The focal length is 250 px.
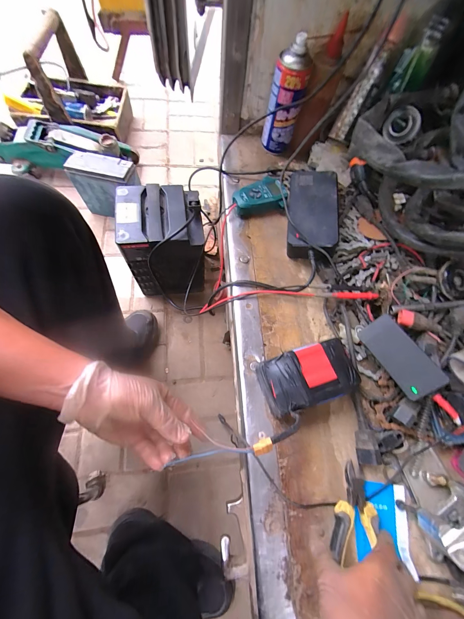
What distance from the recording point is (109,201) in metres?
0.750

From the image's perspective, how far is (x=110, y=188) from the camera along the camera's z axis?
70.0cm

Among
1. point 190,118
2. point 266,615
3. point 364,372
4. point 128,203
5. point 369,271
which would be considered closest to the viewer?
point 266,615

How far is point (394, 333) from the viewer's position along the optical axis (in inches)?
14.15

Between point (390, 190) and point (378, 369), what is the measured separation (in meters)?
0.309

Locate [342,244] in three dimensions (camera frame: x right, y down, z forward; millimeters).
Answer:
(210, -124, 474)

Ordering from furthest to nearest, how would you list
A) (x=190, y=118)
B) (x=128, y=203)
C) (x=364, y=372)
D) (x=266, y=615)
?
(x=190, y=118)
(x=128, y=203)
(x=364, y=372)
(x=266, y=615)

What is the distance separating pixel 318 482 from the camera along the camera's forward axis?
33.7 cm

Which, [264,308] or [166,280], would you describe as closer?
[264,308]

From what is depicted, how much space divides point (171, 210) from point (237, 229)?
0.176 m

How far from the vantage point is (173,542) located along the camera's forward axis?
45.0 cm

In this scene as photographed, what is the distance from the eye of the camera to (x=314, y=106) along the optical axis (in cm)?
48.3

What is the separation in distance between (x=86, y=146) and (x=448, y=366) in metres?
1.081

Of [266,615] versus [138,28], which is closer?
[266,615]

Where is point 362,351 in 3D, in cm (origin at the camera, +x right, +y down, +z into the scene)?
(21.5, 6.9, 40.9)

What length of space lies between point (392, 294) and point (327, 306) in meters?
0.103

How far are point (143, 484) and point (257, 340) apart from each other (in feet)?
1.462

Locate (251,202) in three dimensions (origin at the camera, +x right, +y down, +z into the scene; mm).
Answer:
(37, -202, 470)

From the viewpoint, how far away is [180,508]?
56.7 cm

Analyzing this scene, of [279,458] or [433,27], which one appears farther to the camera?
[433,27]

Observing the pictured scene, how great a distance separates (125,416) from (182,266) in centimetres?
41.5

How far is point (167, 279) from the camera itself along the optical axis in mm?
657

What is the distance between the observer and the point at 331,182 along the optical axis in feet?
1.507
